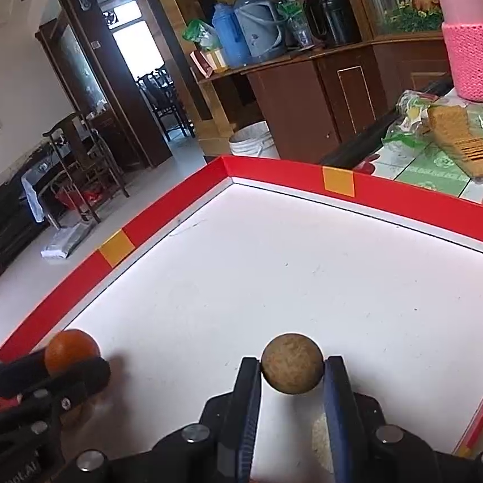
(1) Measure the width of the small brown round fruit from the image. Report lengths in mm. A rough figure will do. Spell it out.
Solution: Twenty millimetres
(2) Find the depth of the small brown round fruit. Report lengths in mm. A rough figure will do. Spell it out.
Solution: One hundred eight millimetres
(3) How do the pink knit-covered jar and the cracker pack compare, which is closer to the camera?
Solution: The cracker pack
